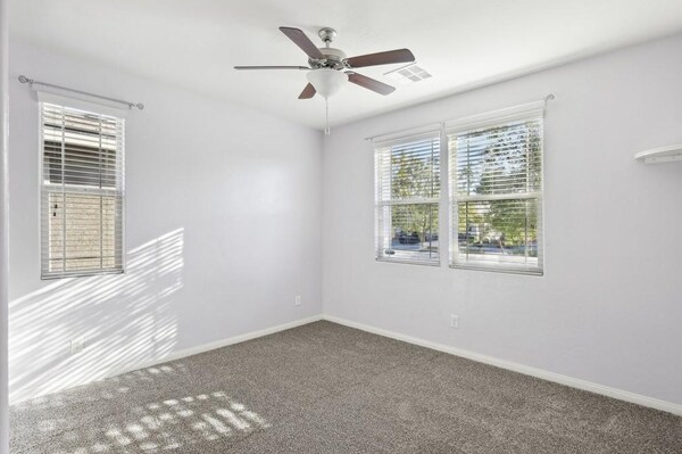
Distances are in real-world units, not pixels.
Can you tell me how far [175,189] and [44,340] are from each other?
1.64 meters

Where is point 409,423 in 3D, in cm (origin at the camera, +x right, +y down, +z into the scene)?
(46, 132, 242)

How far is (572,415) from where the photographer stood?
99.4 inches

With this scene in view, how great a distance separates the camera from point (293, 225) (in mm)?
4786

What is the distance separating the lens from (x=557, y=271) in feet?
10.2

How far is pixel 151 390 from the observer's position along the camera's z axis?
2.90m

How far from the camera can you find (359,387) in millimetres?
2978

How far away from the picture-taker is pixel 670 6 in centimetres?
229

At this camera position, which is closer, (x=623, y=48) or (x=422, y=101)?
(x=623, y=48)

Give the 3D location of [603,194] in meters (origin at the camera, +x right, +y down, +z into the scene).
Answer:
(2.05, -0.26, 2.88)

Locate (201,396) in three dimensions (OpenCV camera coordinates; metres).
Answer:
(-1.08, 1.31, 2.79)

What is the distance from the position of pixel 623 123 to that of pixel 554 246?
1.06 metres

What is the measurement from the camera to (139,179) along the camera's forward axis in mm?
3361

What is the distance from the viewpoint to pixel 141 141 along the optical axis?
11.1 ft

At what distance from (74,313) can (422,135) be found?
12.1ft

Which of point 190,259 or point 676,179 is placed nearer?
point 676,179

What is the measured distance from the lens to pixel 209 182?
12.8 feet

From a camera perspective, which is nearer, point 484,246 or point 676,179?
point 676,179

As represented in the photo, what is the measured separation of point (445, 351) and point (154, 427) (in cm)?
272

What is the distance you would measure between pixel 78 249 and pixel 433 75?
340 centimetres

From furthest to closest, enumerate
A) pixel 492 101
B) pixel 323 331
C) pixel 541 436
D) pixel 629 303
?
pixel 323 331, pixel 492 101, pixel 629 303, pixel 541 436

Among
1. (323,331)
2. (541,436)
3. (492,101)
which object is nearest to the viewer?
(541,436)

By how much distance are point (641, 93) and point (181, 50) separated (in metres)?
3.48
